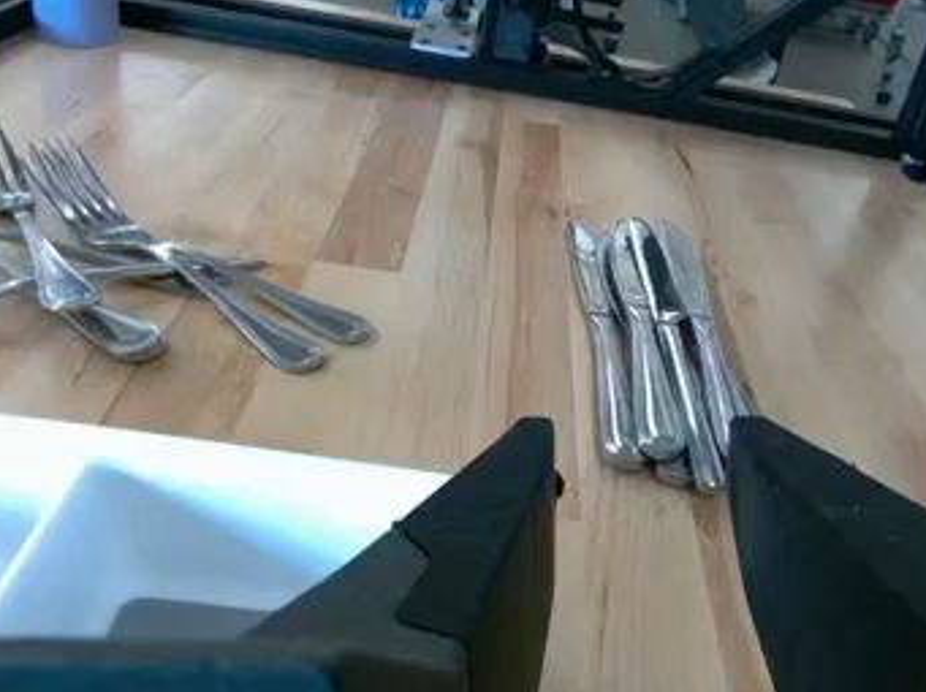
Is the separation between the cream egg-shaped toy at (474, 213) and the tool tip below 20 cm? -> I don't see the cream egg-shaped toy anywhere in the frame.
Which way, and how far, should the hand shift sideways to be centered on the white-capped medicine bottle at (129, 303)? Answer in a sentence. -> I can't find the white-capped medicine bottle in this picture.
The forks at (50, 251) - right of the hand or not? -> No.
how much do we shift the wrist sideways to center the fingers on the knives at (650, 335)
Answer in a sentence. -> The lateral offset of the knives at (650, 335) from the gripper fingertips is 2.9 cm to the right.
